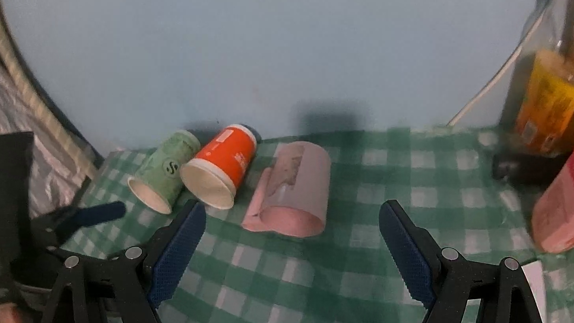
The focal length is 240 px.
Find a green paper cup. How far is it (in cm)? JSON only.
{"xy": [165, 169], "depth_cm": 32.8}
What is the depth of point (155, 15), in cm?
26.5
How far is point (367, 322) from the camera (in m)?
0.18
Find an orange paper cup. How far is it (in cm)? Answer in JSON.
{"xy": [224, 165], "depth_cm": 30.0}
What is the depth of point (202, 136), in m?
0.43
